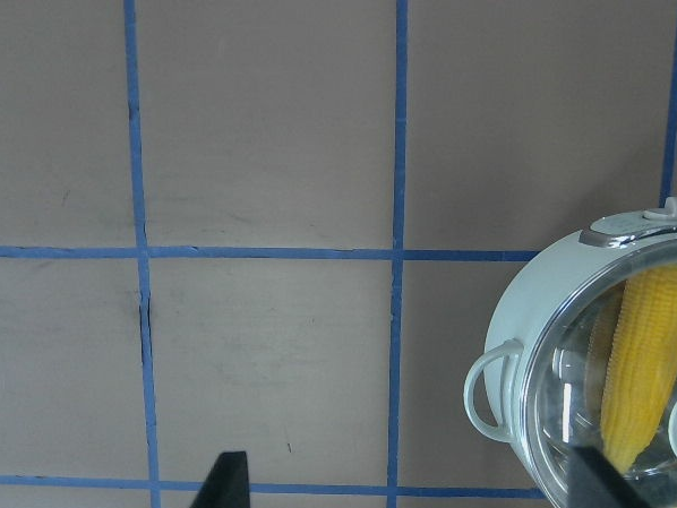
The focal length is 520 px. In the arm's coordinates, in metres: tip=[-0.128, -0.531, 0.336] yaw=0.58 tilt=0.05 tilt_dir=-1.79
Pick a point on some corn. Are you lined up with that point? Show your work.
Corn: at (660, 296)
Where the gripper would land: (389, 284)
Error right in the image ≈ 0.201 m
Error up in the image ≈ 0.006 m (measured in the arm's xy plane; from this camera angle, the point appears below the landing spot)
Image right, in the arm's axes = (cos(yaw), sin(yaw)) = (cos(0.58), sin(0.58)) = (0.836, 0.548)
Image up, in the arm's axes = (-sin(yaw), cos(yaw)) = (-0.548, 0.836)
Move = error right * image right + error up * image up = 0.201 * (0.836, 0.548) + 0.006 * (-0.548, 0.836) = (0.165, 0.115) m
New position = tip + move = (-0.128, -0.531) + (0.165, 0.115) = (0.037, -0.416) m
Distance to move = sqrt(0.165^2 + 0.115^2) = 0.201 m
Lined up (within 0.02 m)? 0.201 >= 0.02, so no
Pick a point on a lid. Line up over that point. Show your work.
Lid: at (623, 379)
Where the gripper would land: (389, 284)
Error right in the image ≈ 0.183 m
Error up in the image ≈ -0.062 m
Image right, in the arm's axes = (cos(yaw), sin(yaw)) = (cos(0.58), sin(0.58)) = (0.836, 0.548)
Image up, in the arm's axes = (-sin(yaw), cos(yaw)) = (-0.548, 0.836)
Move = error right * image right + error up * image up = 0.183 * (0.836, 0.548) + (-0.062) * (-0.548, 0.836) = (0.187, 0.048) m
New position = tip + move = (-0.128, -0.531) + (0.187, 0.048) = (0.059, -0.483) m
Distance to move = sqrt(0.187^2 + 0.048^2) = 0.193 m
Already lined up (within 0.02 m)? 0.193 >= 0.02, so no
